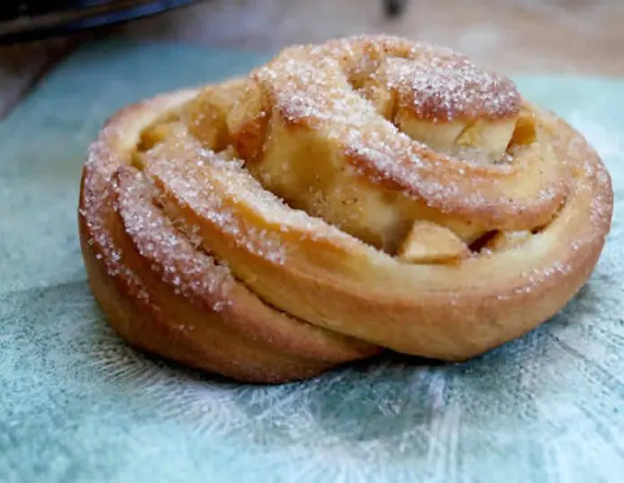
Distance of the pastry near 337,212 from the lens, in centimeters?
about 24.0 cm

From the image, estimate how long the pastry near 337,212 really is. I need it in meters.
about 0.105 m

